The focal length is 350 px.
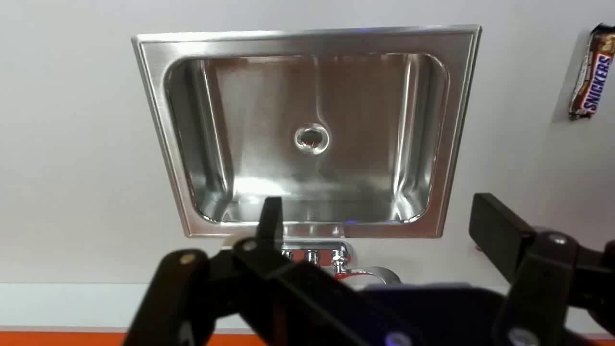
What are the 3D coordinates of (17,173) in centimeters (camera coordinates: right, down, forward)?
(-52.3, 0.8, 62.6)

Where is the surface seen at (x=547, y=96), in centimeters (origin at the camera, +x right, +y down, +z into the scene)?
(34.3, -10.6, 50.9)

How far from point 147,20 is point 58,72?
17.0 cm

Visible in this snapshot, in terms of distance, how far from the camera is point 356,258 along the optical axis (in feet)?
2.258

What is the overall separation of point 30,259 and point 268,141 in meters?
0.560

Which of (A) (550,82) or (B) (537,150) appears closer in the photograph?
(A) (550,82)

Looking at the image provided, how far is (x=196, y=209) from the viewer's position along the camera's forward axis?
63.3 centimetres

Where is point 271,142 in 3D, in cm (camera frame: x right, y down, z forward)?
(-7.6, -5.3, 68.1)

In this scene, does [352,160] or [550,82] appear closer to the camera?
[550,82]

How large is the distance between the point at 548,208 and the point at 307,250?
433mm

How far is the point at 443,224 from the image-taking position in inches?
24.81

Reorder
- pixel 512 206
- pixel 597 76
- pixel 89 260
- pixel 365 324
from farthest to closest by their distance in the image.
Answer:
pixel 89 260 → pixel 512 206 → pixel 597 76 → pixel 365 324

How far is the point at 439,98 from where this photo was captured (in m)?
0.529

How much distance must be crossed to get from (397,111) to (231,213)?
1.201 feet

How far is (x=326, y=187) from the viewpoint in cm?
72.3

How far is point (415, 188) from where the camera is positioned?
0.665 m

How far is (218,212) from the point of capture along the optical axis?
66.7cm

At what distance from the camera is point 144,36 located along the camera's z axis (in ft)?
1.596

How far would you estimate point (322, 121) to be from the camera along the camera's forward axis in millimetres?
655

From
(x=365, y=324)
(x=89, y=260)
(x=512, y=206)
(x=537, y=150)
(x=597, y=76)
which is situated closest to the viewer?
(x=365, y=324)

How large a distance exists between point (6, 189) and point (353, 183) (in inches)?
25.62

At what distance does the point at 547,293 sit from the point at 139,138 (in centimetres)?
60.7

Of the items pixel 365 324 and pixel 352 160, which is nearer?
pixel 365 324
